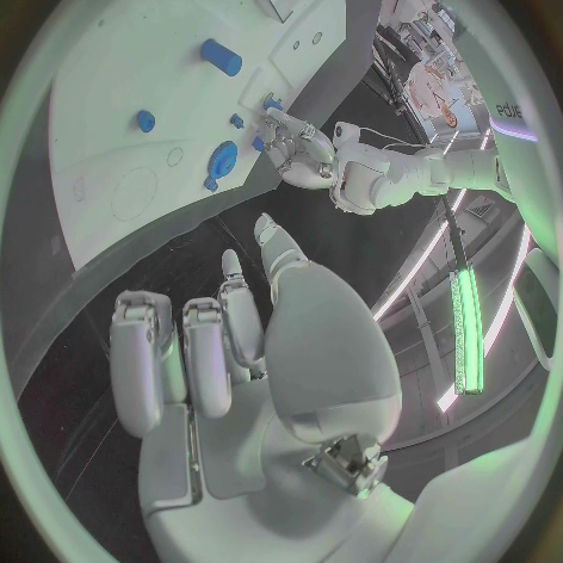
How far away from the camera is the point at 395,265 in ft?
3.74

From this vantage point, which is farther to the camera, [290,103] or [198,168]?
[290,103]

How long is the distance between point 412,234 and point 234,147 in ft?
4.76

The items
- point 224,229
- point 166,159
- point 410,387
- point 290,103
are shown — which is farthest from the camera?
point 410,387

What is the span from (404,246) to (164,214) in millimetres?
1512

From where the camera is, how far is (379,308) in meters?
2.04

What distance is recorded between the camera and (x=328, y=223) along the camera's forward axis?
1.04 meters

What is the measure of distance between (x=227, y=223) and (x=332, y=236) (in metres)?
0.71

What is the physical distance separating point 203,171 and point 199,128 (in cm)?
7.9

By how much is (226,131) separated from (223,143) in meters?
0.02

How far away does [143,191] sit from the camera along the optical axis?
0.465 feet

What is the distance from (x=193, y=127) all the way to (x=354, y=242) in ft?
3.73

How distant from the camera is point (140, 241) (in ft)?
0.64

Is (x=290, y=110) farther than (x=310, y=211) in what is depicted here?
No

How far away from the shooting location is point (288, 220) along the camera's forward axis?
102.9 centimetres

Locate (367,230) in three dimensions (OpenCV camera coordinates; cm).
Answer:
(63.3, -29.7, 105.9)

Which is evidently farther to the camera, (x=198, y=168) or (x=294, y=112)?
(x=294, y=112)

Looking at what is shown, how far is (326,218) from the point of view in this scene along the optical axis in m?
1.03

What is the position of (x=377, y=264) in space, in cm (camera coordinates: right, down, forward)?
(75.4, -10.9, 113.3)

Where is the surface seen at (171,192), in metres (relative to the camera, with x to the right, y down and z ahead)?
(-0.165, -0.107, 0.193)

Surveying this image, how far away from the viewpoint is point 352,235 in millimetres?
1068

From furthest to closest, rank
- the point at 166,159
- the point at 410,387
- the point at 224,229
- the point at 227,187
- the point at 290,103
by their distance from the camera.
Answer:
1. the point at 410,387
2. the point at 224,229
3. the point at 227,187
4. the point at 290,103
5. the point at 166,159

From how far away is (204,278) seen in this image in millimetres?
809
